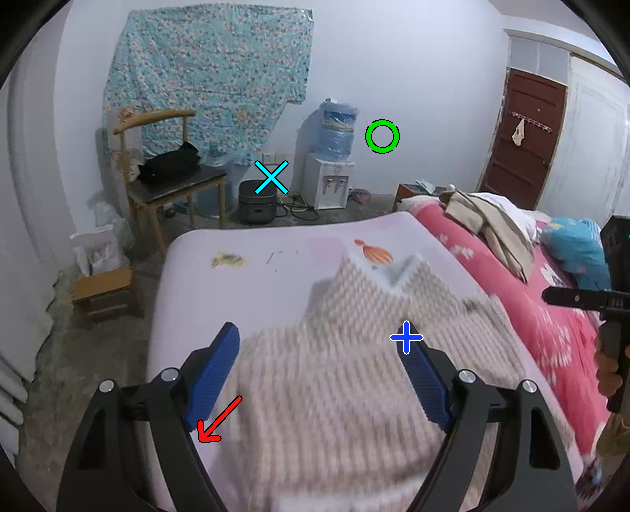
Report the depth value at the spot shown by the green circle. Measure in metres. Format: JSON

{"estimate_m": 1.55}

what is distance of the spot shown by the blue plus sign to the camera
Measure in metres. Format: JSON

{"estimate_m": 0.10}

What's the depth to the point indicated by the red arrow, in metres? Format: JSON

{"estimate_m": 0.17}

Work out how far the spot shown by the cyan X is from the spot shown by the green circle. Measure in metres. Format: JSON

{"estimate_m": 0.87}

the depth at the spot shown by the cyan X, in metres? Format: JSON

{"estimate_m": 1.57}

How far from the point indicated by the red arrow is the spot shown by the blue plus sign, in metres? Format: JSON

{"estimate_m": 0.22}

